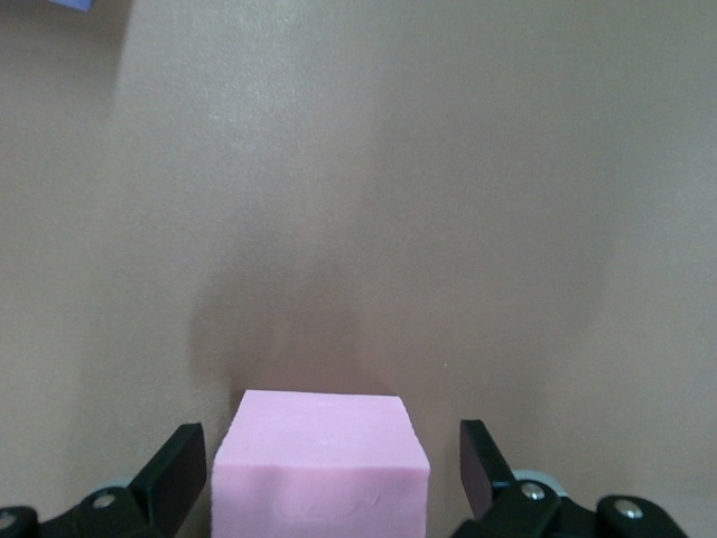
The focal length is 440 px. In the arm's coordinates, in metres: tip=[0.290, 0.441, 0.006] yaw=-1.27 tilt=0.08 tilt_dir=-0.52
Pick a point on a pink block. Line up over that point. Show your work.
Pink block: pixel (312, 465)
Where the gripper would land: (332, 428)
Gap right in the image ≈ -0.006 m
Gap up in the image ≈ 0.012 m (measured in the arm's xy plane; from this camera angle, the point appears below the landing spot)
Image right, in the arm's axes = (cos(yaw), sin(yaw)) = (cos(-1.27), sin(-1.27)) = (0.296, -0.955)
Image up, in the arm's axes = (-sin(yaw), cos(yaw)) = (0.955, 0.296)
Move = gap right × image right + gap up × image up = -0.006 × (0.296, -0.955) + 0.012 × (0.955, 0.296) = (0.010, 0.009) m
Target = tip + move = (0.290, 0.441) + (0.010, 0.009) = (0.300, 0.450) m
Length of the move = √(0.010² + 0.009²) = 0.013 m
Already lined up (within 0.02 m)? 0.013 < 0.02, so yes
